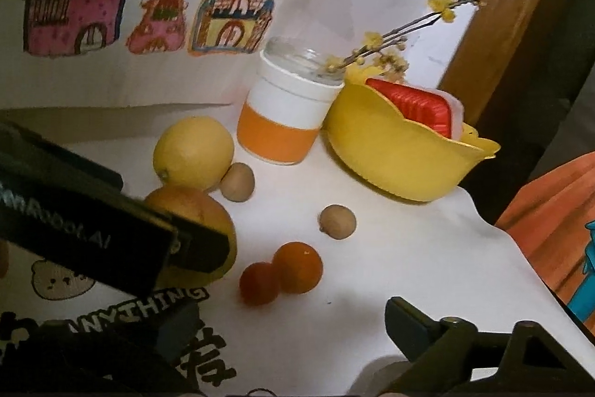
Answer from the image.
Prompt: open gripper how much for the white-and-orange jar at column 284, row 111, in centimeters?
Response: 7.3

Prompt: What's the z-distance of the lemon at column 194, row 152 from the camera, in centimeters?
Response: 22.2

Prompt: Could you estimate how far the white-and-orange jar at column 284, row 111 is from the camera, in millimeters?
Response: 297

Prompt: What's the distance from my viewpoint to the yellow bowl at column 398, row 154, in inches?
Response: 12.5

